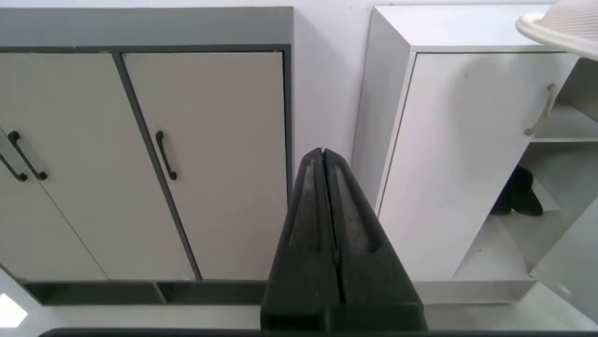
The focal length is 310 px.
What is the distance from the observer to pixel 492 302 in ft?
2.98

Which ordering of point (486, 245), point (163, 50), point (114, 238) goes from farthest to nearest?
point (486, 245)
point (114, 238)
point (163, 50)

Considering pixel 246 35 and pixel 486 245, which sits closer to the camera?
pixel 246 35

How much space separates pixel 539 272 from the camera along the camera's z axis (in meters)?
0.79

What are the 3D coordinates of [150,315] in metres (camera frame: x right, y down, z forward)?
(-0.418, 0.408, 0.879)

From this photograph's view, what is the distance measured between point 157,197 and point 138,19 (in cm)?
31.4

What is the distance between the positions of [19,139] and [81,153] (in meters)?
0.10

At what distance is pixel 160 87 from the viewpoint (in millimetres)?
451

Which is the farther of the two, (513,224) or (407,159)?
(513,224)

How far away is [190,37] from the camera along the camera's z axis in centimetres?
43.2

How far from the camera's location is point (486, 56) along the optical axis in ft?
1.37

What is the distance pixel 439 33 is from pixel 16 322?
124.5 centimetres

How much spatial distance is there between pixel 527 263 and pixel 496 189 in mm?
407

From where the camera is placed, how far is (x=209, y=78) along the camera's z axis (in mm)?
439

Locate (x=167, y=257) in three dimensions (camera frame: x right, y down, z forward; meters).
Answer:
(-0.308, 0.202, 0.732)

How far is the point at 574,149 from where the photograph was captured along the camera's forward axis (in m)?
0.70

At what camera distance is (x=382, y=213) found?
627 millimetres

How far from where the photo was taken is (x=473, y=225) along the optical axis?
66.7cm

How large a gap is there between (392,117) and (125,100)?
413mm

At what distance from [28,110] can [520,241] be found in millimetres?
1152

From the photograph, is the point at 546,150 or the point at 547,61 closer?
the point at 547,61

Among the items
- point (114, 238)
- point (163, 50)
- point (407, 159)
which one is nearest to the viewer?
point (163, 50)

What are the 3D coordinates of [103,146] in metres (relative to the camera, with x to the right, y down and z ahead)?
(-0.329, -0.044, 0.523)
